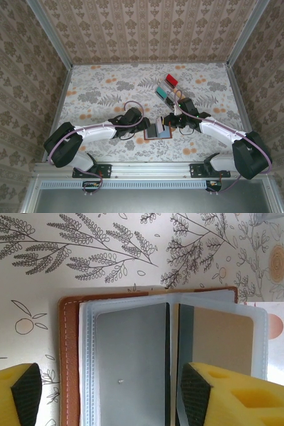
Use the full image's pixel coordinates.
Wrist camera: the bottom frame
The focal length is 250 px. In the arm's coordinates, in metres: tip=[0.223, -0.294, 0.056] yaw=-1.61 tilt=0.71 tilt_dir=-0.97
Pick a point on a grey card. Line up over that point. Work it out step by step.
Grey card: pixel (130, 366)
Spot straight below the gripper: (71, 350)
Error right in the picture ≈ 0.035 m
Error up in the picture ≈ -0.015 m
Picture right, in the arm's axes = (cos(yaw), sin(yaw)) = (cos(-1.61), sin(-1.61)) = (-0.039, -0.999)
Picture up, in the arm's axes = (-sin(yaw), cos(yaw)) = (0.999, -0.039)
Move = error right · picture right + error up · picture up = 0.035 · (-0.039, -0.999) + (-0.015) · (0.999, -0.039) = (-0.016, -0.034) m
Goal = tip + move = (0.223, -0.294) + (-0.016, -0.034) = (0.207, -0.328) m
Distance to move = √((-0.016)² + (-0.034)²) = 0.038 m
Lined up already (within 0.02 m)? 0.038 ≥ 0.02, so no
